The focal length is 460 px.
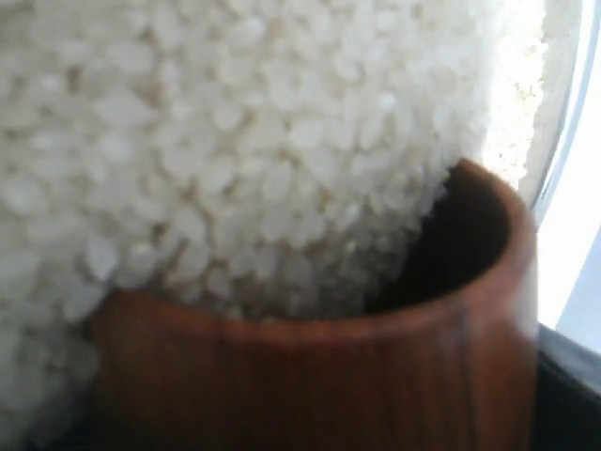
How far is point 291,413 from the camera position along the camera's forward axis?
5.6cm

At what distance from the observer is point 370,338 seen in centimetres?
5.5

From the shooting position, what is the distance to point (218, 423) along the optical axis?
58 mm

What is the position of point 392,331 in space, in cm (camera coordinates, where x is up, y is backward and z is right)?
(-1.5, -5.5, 1.1)

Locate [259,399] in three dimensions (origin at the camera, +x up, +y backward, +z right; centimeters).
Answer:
(-2.3, -5.6, -0.5)

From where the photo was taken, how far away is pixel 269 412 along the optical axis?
0.056 m

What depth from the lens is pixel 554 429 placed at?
2.96 inches

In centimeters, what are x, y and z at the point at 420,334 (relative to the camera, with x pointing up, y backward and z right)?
(-1.5, -5.6, 1.5)

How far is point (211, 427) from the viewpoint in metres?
0.058

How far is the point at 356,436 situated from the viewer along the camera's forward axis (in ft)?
0.189

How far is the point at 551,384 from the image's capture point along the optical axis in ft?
0.241

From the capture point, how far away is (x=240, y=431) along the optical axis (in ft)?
0.188
